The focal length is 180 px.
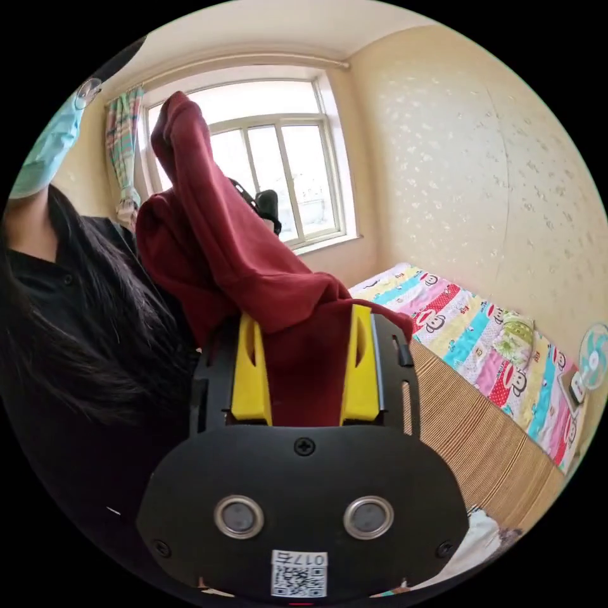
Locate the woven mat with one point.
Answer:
[481, 437]

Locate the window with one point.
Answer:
(279, 184)

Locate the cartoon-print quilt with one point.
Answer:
(500, 353)

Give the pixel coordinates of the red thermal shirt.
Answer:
(214,254)

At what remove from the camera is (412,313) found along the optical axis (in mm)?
1404
